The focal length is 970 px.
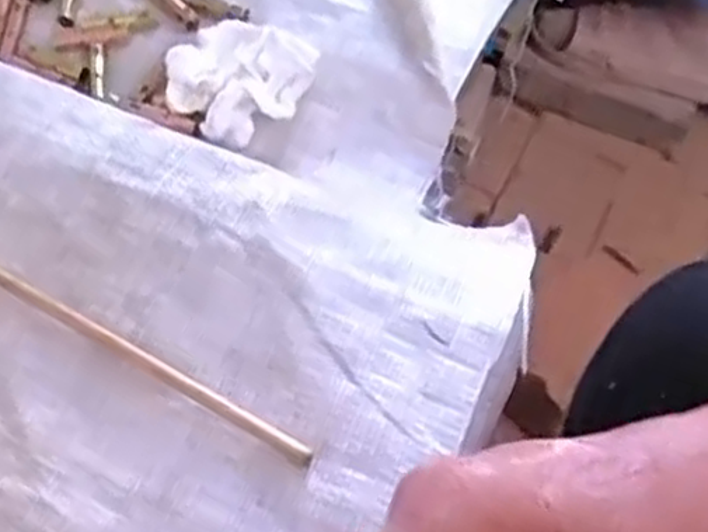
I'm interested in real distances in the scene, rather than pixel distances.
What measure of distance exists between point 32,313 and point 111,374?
1.61 inches

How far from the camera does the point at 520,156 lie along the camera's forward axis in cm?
130.3

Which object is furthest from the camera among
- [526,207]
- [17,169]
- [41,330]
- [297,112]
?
[526,207]

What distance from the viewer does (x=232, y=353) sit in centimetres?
34.7

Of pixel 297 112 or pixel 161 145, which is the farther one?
pixel 297 112

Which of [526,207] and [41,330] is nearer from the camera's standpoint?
[41,330]

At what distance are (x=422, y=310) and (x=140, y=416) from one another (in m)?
0.107

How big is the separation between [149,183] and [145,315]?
0.060m

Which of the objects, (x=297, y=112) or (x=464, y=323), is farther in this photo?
(x=297, y=112)

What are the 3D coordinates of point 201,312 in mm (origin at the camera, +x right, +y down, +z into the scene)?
(-56, 17, 355)

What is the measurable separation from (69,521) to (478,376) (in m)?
0.146

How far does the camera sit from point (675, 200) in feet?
4.458

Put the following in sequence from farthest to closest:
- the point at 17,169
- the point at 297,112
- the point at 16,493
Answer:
the point at 297,112
the point at 17,169
the point at 16,493

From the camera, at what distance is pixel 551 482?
0.226 metres

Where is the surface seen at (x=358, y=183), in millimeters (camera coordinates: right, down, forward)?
(2, -38, 444)

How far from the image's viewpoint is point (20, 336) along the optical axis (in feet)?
1.140

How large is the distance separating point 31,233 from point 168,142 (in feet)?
0.232

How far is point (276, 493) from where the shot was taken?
31.7 centimetres

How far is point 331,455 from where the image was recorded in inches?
12.72

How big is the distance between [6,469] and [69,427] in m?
0.025

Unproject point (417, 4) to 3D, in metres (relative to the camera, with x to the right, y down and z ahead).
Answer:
(0.031, -0.128, 0.478)

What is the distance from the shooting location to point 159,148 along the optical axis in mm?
402

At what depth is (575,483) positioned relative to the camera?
8.93 inches
